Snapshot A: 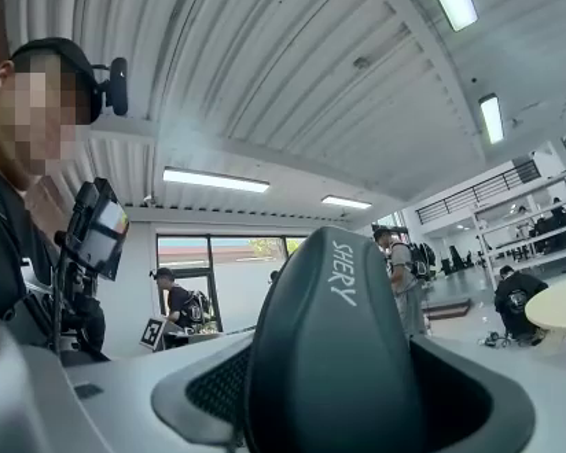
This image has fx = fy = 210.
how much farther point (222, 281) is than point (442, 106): 208 cm
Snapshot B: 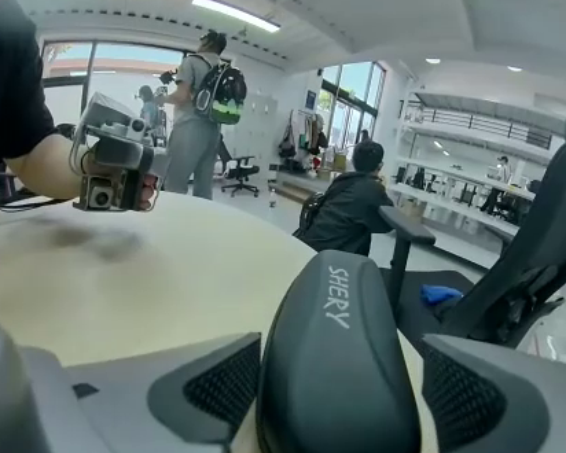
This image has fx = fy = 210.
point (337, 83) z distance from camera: 500 cm
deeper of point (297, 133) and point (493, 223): Point (297, 133)
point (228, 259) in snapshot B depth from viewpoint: 32 cm
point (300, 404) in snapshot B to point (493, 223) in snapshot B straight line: 260 cm
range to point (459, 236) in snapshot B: 228 cm
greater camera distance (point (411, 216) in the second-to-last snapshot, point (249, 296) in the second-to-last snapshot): Point (411, 216) in the second-to-last snapshot
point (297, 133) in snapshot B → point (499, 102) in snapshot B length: 417 cm
